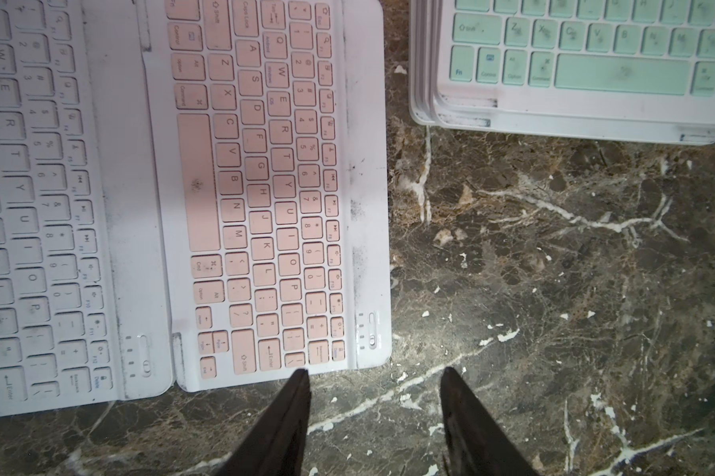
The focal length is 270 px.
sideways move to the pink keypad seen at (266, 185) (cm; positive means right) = -7.5
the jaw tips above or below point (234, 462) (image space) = above
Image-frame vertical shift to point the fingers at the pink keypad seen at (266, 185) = up
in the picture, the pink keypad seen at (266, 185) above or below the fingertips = above
